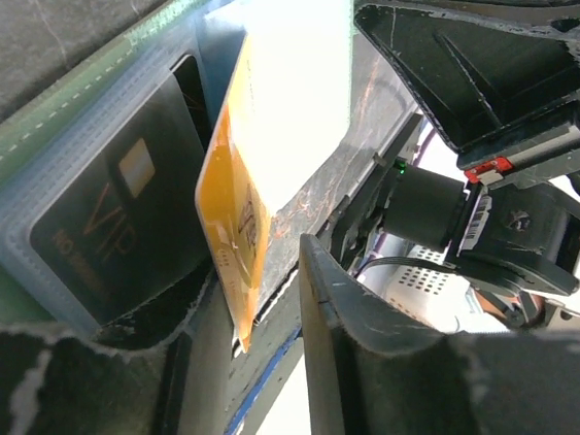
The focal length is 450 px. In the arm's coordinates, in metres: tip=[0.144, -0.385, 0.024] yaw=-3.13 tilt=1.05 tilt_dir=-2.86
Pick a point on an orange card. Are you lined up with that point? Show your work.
Orange card: at (234, 220)
Spot straight below the gripper: (218, 225)
Error right in the picture ≈ -0.027 m, after correcting for the viewing angle (in raw pixels, the point is right of the landing spot)
Error up in the picture ≈ 0.034 m
Picture right, in the arm's axes = (cos(yaw), sin(yaw)) = (cos(-3.13), sin(-3.13)) = (-1.000, -0.012)
Picture up, in the arm's axes = (-sin(yaw), cos(yaw)) = (0.012, -1.000)
Move = error right * picture right + error up * picture up = -0.027 * (-1.000, -0.012) + 0.034 * (0.012, -1.000) = (0.027, -0.034) m
Goal = tip + move = (0.144, -0.385) + (0.027, -0.034) = (0.171, -0.419) m
Length of the move = sqrt(0.027^2 + (-0.034)^2) = 0.043 m
Lined up (within 0.02 m)? 0.043 >= 0.02, so no
